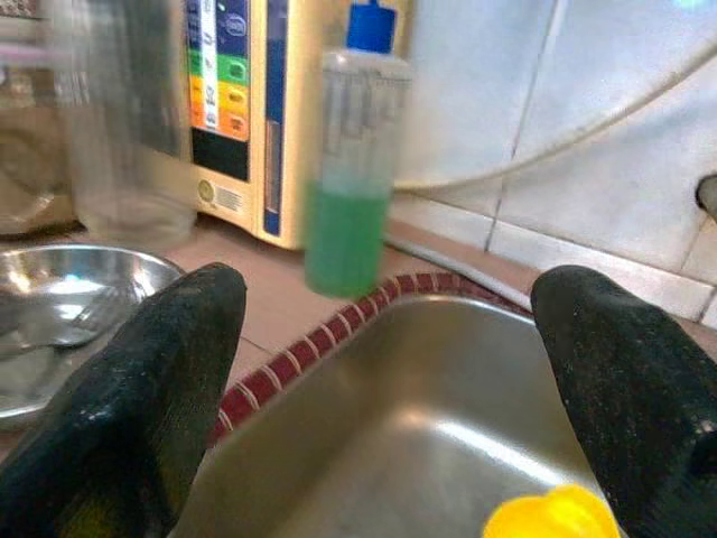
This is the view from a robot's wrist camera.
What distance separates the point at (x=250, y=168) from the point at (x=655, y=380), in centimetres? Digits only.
33.5

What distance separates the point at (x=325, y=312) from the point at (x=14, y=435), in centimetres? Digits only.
19.1

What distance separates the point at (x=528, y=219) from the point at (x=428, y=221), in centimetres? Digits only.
10.5

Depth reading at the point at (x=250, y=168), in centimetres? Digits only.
35.9

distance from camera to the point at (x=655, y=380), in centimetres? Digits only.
6.3

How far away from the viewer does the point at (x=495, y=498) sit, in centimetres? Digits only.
37.7

